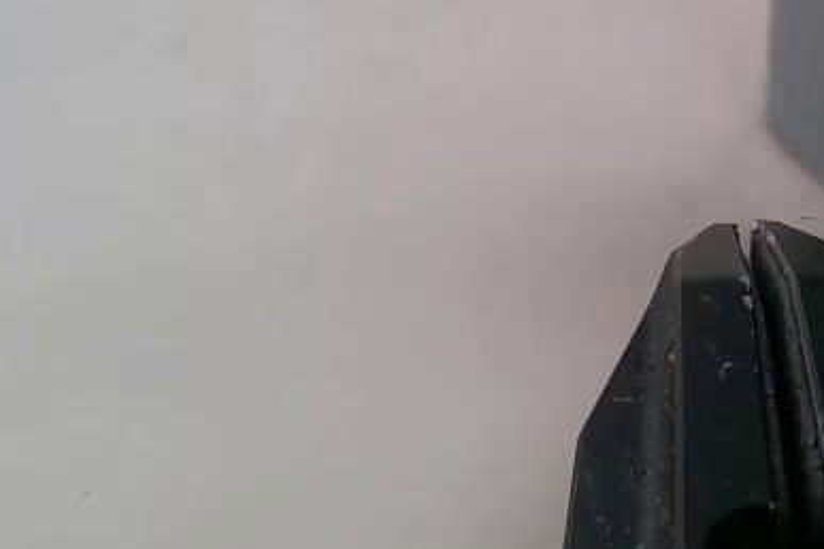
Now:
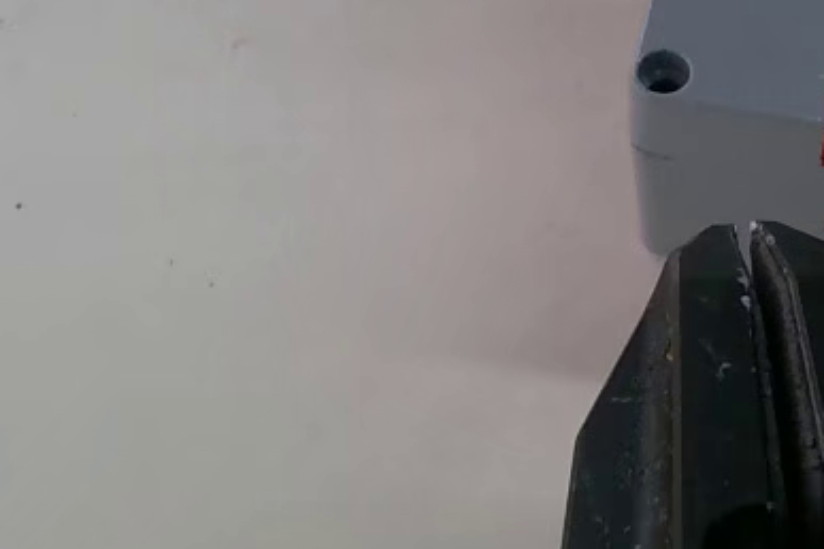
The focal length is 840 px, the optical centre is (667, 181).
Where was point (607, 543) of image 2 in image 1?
on the gripper
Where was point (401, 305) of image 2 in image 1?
[439, 478]
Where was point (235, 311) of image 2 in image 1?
[153, 490]
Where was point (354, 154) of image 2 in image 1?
[357, 207]
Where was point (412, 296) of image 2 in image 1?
[457, 462]
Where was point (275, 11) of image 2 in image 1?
out of view
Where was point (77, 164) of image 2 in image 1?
out of view
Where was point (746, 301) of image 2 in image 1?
on the gripper
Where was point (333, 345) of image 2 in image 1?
out of view
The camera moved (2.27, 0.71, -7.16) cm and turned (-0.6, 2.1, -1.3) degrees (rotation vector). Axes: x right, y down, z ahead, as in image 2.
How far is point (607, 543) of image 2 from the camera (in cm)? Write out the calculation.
In image 1: it moves with the camera, so can't triangulate
Depth: about 5.8 cm
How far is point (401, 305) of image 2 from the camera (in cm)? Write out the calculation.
In image 1: (439, 478)
Lens distortion: small
Without the rotation = (439, 478) rotated by (0.6, -2.1, 1.3) degrees = (400, 466)
Disparity in y = 466 - 305 = 161 px
Pixels from centre = 466 - 181 = 285 px
Depth = (focal length * move down - pixels from centre * move ahead) / disparity = (840 * 0.71 - 285 * (-7.16)) / 161 = (596.4 - (-2040.6)) / 161 = 2637 / 161 = 16.4 cm
